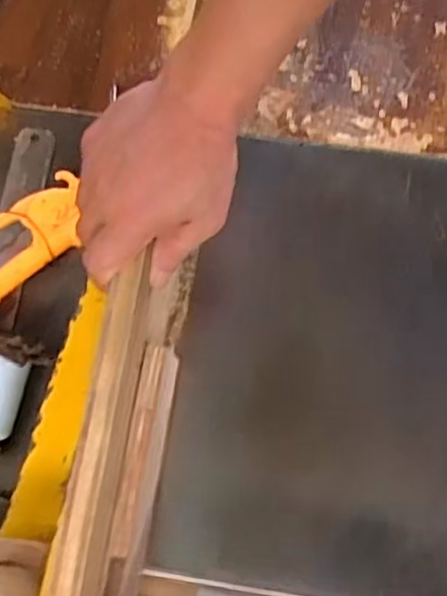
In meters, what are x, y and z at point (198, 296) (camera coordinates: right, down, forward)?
(-0.022, -0.002, 0.567)

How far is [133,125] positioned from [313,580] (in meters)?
0.359

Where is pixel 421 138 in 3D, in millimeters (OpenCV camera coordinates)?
(178, -144, 576)

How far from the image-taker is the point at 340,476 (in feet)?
1.731

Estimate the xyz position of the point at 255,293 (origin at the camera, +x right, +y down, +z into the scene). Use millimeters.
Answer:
(29, -5, 575)

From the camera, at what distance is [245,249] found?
575 mm

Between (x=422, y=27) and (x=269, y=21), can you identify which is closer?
(x=269, y=21)

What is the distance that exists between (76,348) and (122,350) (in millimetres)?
96

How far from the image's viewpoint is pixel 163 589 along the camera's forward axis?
495mm

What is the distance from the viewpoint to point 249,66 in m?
0.363

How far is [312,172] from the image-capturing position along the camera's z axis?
57.9cm

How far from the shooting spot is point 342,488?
522mm

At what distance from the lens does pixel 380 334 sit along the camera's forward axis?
55.9 centimetres

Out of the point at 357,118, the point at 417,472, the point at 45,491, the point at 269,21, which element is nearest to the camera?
the point at 269,21

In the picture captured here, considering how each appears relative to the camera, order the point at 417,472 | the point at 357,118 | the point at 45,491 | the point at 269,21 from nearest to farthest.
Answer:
the point at 269,21 < the point at 45,491 < the point at 417,472 < the point at 357,118

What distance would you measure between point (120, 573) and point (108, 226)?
0.217 meters

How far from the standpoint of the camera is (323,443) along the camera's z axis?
1.777ft

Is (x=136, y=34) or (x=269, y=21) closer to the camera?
(x=269, y=21)

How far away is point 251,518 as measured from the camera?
514 mm

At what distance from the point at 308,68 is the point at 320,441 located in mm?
337

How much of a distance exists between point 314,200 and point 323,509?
10.06 inches

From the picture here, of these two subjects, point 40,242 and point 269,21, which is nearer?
point 269,21

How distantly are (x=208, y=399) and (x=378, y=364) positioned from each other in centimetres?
14.6
